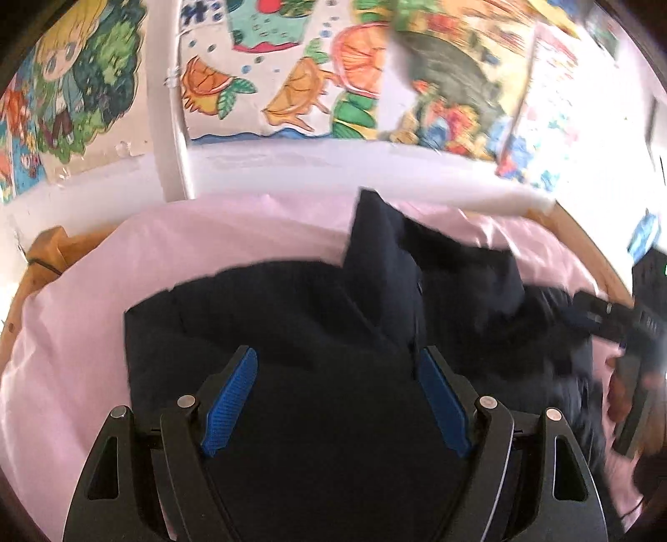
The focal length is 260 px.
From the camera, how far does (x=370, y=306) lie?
0.624ft

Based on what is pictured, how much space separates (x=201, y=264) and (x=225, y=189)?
0.168 meters

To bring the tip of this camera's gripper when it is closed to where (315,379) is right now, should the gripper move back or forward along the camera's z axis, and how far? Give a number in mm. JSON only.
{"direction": "forward", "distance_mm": 32}

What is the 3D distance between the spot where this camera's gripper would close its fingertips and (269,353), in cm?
5.8

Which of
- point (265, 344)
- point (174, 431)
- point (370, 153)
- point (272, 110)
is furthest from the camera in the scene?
point (370, 153)

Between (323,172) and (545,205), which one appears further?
(545,205)

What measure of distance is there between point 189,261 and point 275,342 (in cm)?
11.7

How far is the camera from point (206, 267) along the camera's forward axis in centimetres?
20.8

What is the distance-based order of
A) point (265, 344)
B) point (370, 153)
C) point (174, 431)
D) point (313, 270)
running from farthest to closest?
point (370, 153)
point (313, 270)
point (265, 344)
point (174, 431)

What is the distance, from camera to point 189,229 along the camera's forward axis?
0.757ft

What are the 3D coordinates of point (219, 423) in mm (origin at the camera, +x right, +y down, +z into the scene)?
(-38, 47, 69)

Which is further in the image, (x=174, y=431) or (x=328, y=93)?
(x=328, y=93)

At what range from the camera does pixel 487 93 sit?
27.1cm

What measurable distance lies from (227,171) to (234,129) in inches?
2.53

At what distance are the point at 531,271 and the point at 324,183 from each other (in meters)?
0.342

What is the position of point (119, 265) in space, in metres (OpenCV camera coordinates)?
(-0.214, -0.015, 0.187)

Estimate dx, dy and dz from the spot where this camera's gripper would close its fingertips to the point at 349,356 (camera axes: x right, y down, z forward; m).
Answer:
(0.011, 0.019, 0.047)

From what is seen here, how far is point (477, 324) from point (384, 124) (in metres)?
0.284

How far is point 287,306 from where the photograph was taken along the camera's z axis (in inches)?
7.23

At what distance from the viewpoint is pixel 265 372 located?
161mm

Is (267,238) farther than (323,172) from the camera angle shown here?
No

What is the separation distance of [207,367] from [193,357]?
0.039 ft

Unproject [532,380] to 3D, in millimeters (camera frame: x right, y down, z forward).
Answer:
(211, 105, 196)

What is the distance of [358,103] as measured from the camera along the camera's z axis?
0.900 ft

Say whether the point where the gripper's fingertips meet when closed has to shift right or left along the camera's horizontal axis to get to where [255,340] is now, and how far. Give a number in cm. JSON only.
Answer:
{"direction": "left", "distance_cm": 5.4}

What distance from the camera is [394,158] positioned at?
1.158 ft

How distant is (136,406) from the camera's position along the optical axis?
119mm
